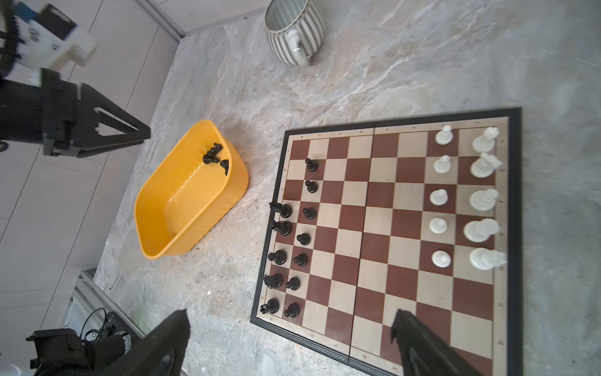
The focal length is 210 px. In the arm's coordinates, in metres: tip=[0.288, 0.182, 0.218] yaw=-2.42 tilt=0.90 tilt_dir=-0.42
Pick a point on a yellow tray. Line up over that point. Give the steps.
Yellow tray: pixel (188, 193)
Spot straight below the gripper: (360, 294)
Error right in the image ≈ -0.343 m
Error up in the image ≈ 0.185 m
Image right, in the arm's axes = (cos(yaw), sin(yaw)) = (cos(-2.42), sin(-2.42)) = (-0.751, -0.661)
Image up, in the arm's axes = (-sin(yaw), cos(yaw)) = (0.661, -0.751)
Move = error right · image right + error up · image up = -0.343 · (-0.751, -0.661) + 0.185 · (0.661, -0.751) = (0.380, 0.088) m
New position = tip + move = (0.288, 0.182) + (0.380, 0.088) = (0.668, 0.270) m
Distance to move = √(0.380² + 0.088²) = 0.390 m
Lined up before moving (within 0.02 m)? 0.390 ≥ 0.02, so no
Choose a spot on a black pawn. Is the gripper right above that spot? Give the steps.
Black pawn: pixel (293, 311)
Spot straight below the gripper: (360, 294)
Error right in the image ≈ -0.087 m
Error up in the image ≈ -0.020 m
Image right, in the arm's axes = (cos(yaw), sin(yaw)) = (cos(-2.42), sin(-2.42)) = (-0.751, -0.661)
Image up, in the arm's axes = (-sin(yaw), cos(yaw)) = (0.661, -0.751)
Move = error right · image right + error up · image up = -0.087 · (-0.751, -0.661) + (-0.020) · (0.661, -0.751) = (0.052, 0.073) m
New position = tip + move = (0.288, 0.182) + (0.052, 0.073) = (0.340, 0.255) m
Distance to move = √(0.052² + 0.073²) = 0.090 m
Lined up (within 0.02 m)? 0.090 ≥ 0.02, so no
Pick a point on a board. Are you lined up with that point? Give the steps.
Board: pixel (370, 273)
Spot straight below the gripper: (360, 294)
Error right in the image ≈ 0.014 m
Error up in the image ≈ 0.022 m
Image right, in the arm's axes = (cos(yaw), sin(yaw)) = (cos(-2.42), sin(-2.42)) = (-0.751, -0.661)
Image up, in the arm's axes = (-sin(yaw), cos(yaw)) = (0.661, -0.751)
Move = error right · image right + error up · image up = 0.014 · (-0.751, -0.661) + 0.022 · (0.661, -0.751) = (0.004, -0.026) m
New position = tip + move = (0.288, 0.182) + (0.004, -0.026) = (0.292, 0.156) m
Distance to move = √(0.004² + (-0.026)²) = 0.026 m
Lined up (within 0.02 m)? 0.026 ≥ 0.02, so no
